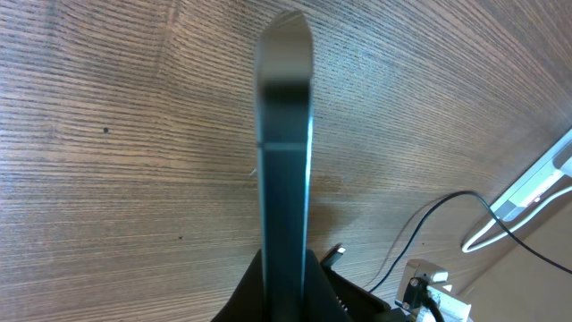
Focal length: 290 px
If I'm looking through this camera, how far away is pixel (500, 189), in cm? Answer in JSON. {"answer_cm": 41.3}
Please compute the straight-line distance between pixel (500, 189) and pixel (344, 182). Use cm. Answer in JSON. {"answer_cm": 31.5}
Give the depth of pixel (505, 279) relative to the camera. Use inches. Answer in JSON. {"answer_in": 29.5}
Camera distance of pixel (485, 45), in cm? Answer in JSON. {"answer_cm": 20.7}
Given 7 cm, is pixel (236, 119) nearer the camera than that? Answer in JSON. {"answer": false}
